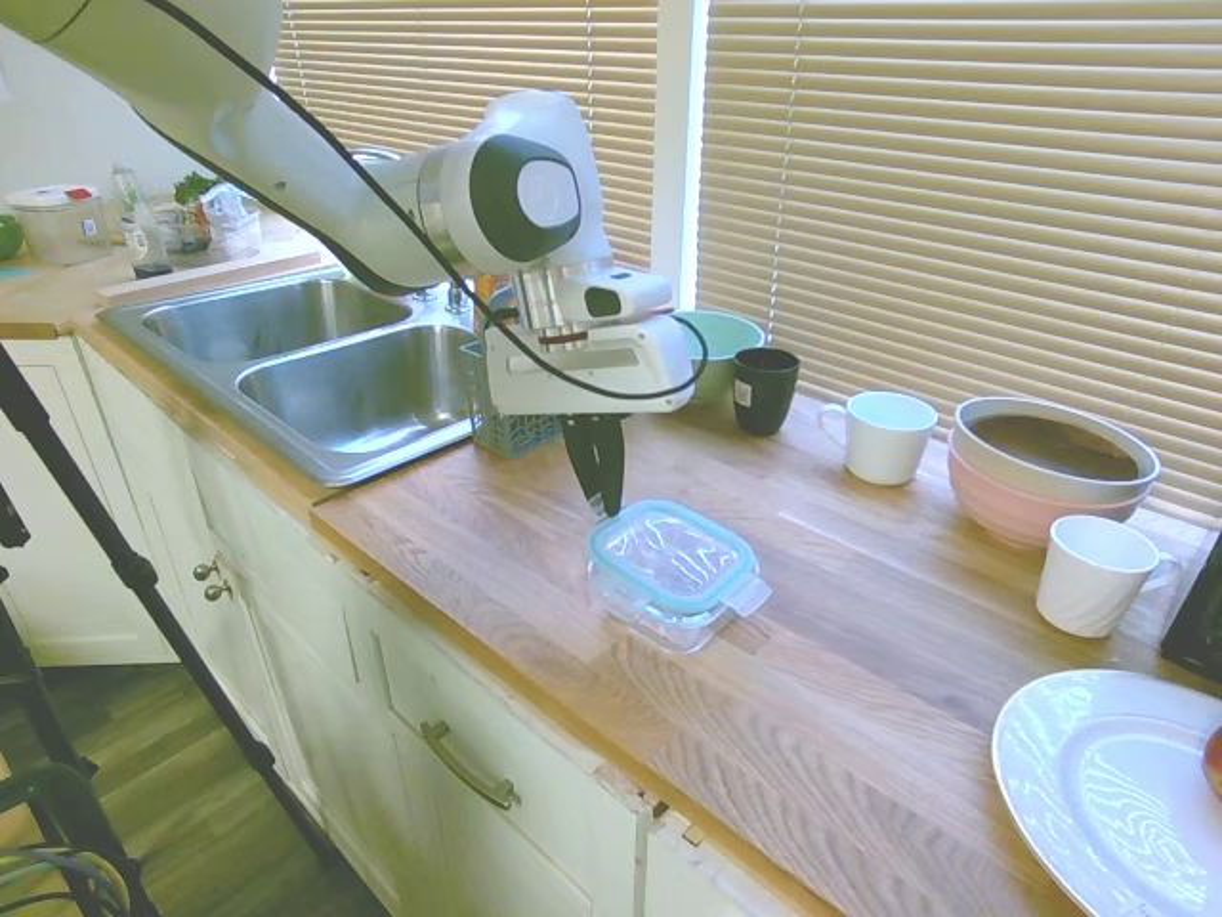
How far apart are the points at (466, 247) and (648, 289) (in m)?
0.14
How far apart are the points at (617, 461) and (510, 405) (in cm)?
11.4
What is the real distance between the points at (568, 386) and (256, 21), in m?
0.36
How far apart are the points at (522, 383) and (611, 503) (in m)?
0.14
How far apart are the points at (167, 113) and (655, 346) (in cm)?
33.6
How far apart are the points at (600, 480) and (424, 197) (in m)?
0.28
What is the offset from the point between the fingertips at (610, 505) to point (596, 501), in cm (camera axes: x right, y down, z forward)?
-1.2, -0.4, -0.7
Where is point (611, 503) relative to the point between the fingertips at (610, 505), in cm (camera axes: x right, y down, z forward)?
0.2, -0.3, -1.5
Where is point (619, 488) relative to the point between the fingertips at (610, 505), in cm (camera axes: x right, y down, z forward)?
0.9, -1.6, -0.9
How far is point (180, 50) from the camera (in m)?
0.33
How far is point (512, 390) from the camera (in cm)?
68.9
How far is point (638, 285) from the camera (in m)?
0.59
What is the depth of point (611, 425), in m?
0.65
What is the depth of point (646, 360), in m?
0.59
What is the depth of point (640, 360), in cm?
59.7
